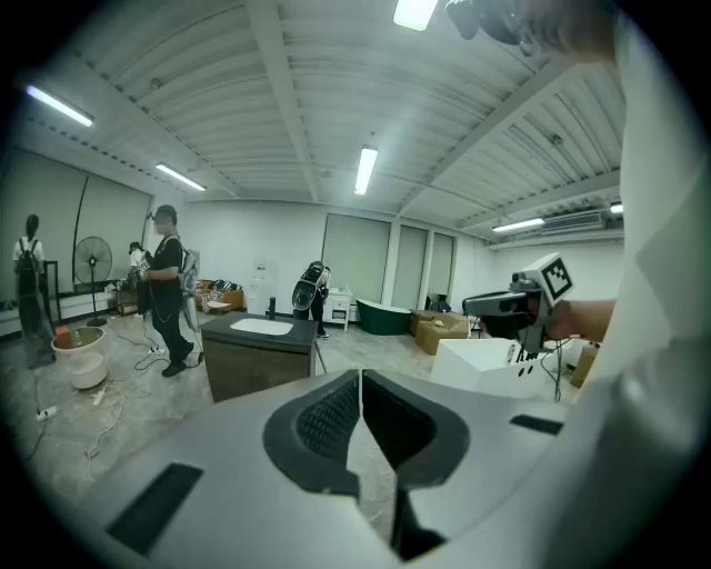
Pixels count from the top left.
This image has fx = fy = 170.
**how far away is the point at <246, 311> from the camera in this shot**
3.56m

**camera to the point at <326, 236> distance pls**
3.89m

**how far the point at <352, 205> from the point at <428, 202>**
1.68m

